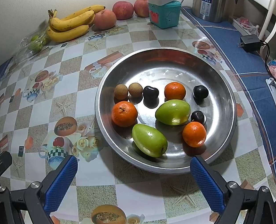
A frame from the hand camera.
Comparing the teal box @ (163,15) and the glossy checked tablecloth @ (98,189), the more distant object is the teal box.
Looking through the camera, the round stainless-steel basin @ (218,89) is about 0.221 m away.
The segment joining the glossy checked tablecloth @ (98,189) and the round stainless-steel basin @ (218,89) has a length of 0.269 m.
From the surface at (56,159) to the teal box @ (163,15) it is 0.427 m.
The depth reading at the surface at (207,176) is 0.076 m.
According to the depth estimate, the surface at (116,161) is 0.196 m from the camera.
